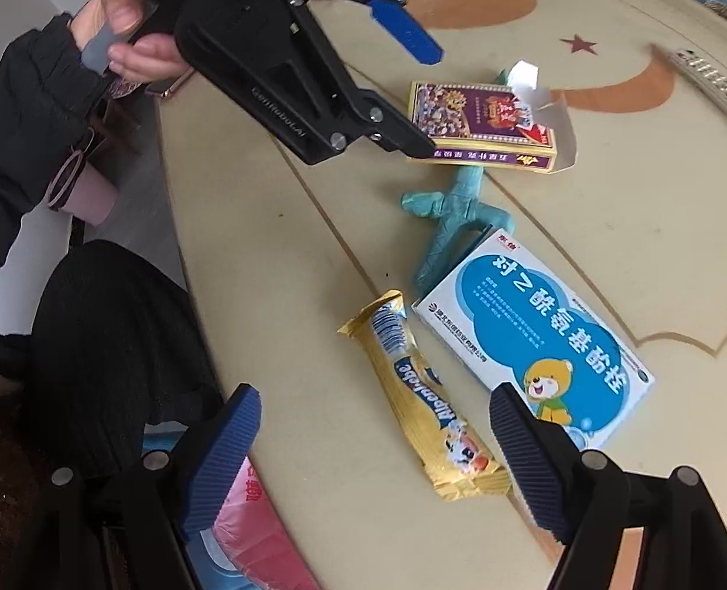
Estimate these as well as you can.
Question: Using depth, how far is the point at [482, 172] from the point at [498, 562]?
Answer: 0.220 meters or so.

Question: Find a yellow foil snack wrapper. Give the pixel, then the depth in m. Write 'unknown' for anything that's not in the picture.
Answer: [425, 397], 0.147 meters

